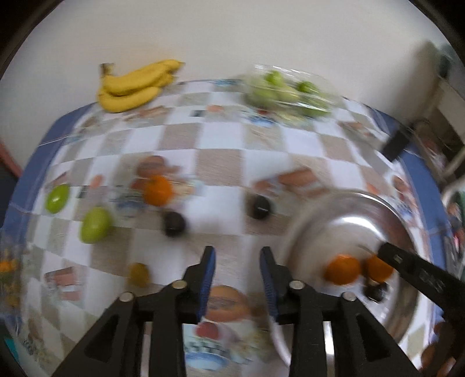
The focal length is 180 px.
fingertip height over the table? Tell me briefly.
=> To bring its tips level with the table, the hand must descend 5.8 centimeters.
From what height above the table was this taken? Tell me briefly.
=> The lens's height over the table is 19.0 centimeters.
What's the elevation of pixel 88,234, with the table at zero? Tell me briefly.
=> Relative to the table, the height of pixel 88,234 is 2.9 centimeters.
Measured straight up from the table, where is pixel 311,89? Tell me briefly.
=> Measured up from the table, pixel 311,89 is at 2.9 centimeters.
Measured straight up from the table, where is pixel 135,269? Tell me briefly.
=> Measured up from the table, pixel 135,269 is at 2.2 centimeters.
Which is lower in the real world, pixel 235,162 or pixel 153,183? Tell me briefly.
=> Of pixel 235,162 and pixel 153,183, pixel 235,162 is lower.
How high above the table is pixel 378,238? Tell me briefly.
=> Measured up from the table, pixel 378,238 is at 0.0 centimeters.
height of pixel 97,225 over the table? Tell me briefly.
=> Relative to the table, the height of pixel 97,225 is 2.9 centimeters.
